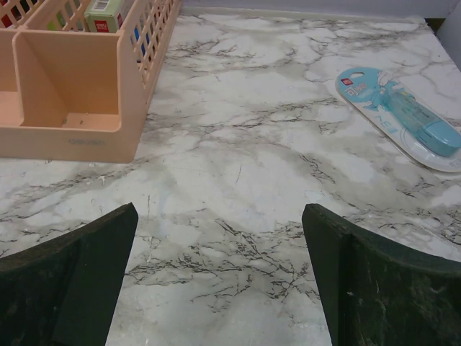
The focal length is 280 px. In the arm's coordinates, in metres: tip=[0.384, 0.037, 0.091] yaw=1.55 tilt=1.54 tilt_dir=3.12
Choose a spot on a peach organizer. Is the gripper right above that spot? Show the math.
Peach organizer: at (77, 86)
Where the gripper would land: (220, 262)
Error right in the image ≈ -0.136 m
Error up in the image ≈ 0.154 m
Image right, in the arm's axes = (cos(yaw), sin(yaw)) = (cos(1.55), sin(1.55)) = (0.021, 1.000)
Image up, in the arm's axes = (-sin(yaw), cos(yaw)) = (-1.000, 0.021)
Move = error right · image right + error up · image up = -0.136 · (0.021, 1.000) + 0.154 · (-1.000, 0.021) = (-0.157, -0.133) m
Target = tip + move = (0.384, 0.037) + (-0.157, -0.133) = (0.227, -0.096) m
Length of the move = √((-0.157)² + (-0.133)²) = 0.206 m
Lined up (within 0.02 m)? 0.206 ≥ 0.02, so no
